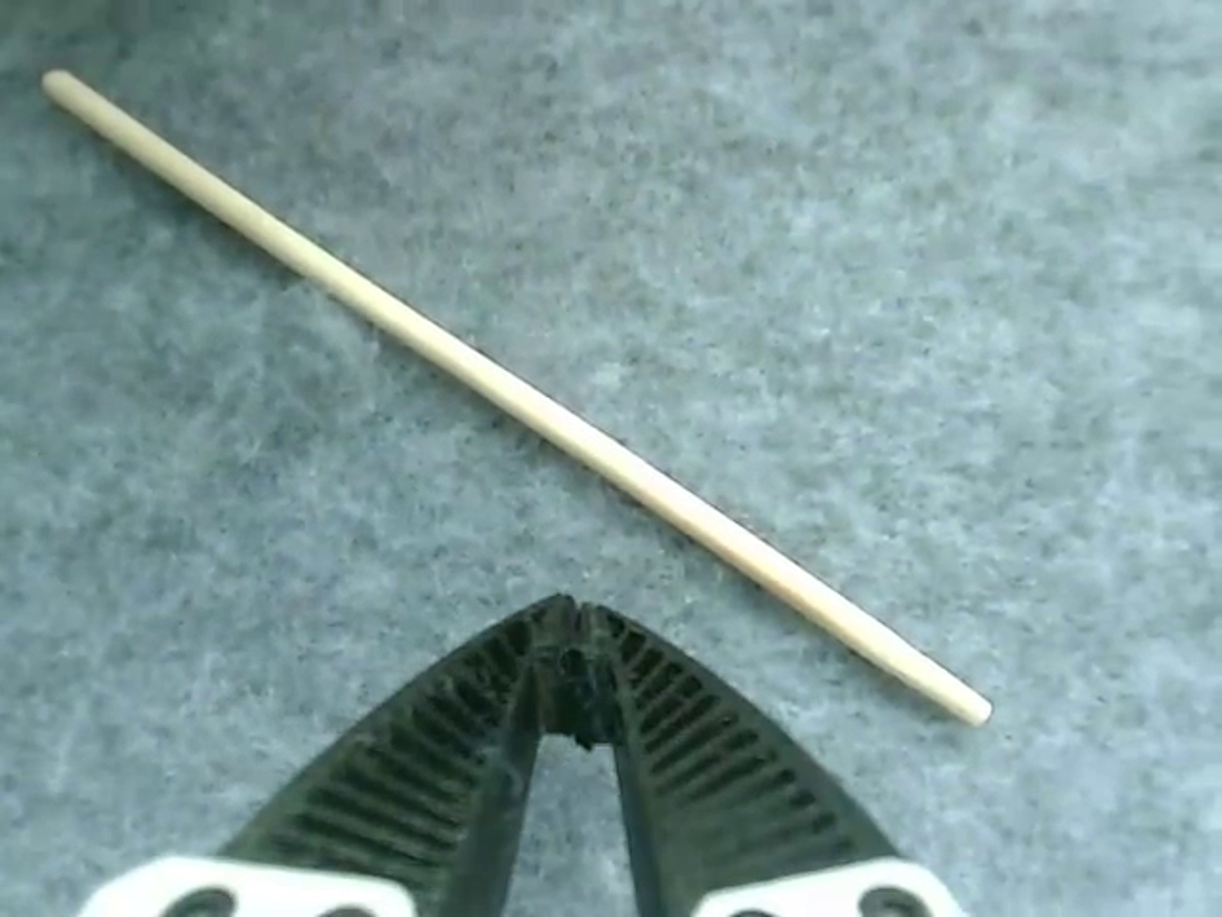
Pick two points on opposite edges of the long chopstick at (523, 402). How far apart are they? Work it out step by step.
Real span ≈ 19.8 cm
Endpoints: (44, 77), (988, 717)
Span in pixels = √((988 − 44)² + (717 − 77)²) = 1140 px
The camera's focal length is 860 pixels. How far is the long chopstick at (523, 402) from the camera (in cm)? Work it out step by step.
Distance = focal length × real span ÷ span in pixels = 860 × 19.8 ÷ 1140 = 14.9 cm
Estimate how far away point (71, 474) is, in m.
0.147
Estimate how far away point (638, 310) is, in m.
0.147
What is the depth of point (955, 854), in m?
0.130
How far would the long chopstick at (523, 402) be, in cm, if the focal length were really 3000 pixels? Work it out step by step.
Distance = focal length × real span ÷ span in pixels = 3000 × 19.8 ÷ 1140 = 52.1 cm
